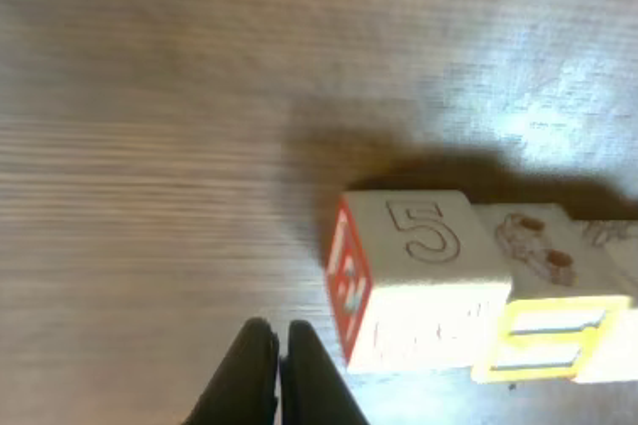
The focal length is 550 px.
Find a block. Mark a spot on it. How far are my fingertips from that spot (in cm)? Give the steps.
Where the fingertips would meet: pixel (274, 347), depth ≈ 9.5 cm
Block: pixel (418, 271), depth ≈ 10.3 cm
Forward = object depth − fingertip depth = 10.3 − 9.5 = 0.8 cm
Right of the fingertips ≈ 2.7 cm
Down from the fingertips ≈ -1.1 cm
Total distance = √(forward² + right² + down²) = √(0.8² + 2.7² + (-1.1)²) = 3.0 cm
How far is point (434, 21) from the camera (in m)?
0.101
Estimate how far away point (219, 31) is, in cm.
9.7
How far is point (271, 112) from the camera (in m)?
0.108
